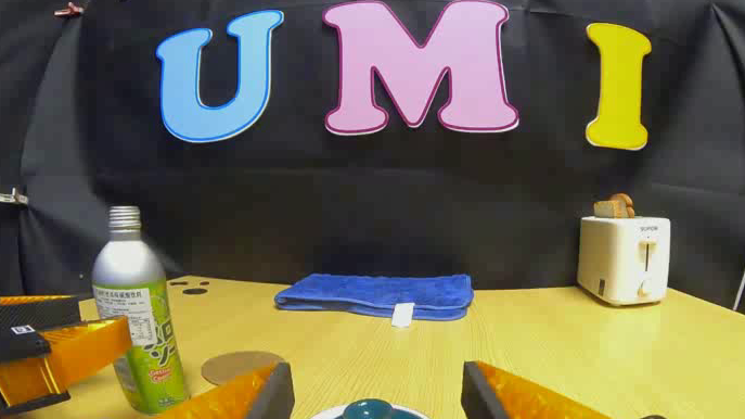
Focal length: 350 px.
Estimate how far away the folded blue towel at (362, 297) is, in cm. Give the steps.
Actual span ≈ 36.4 cm
Edges: (274, 297), (473, 297)
Span in the image = 473 - 274 = 199 px
Depth = focal length · actual span / span in the image = 350 · 36.4 / 199 = 64.0 cm
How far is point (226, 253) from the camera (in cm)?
75.8
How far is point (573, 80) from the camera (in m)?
0.564
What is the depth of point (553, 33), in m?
0.540
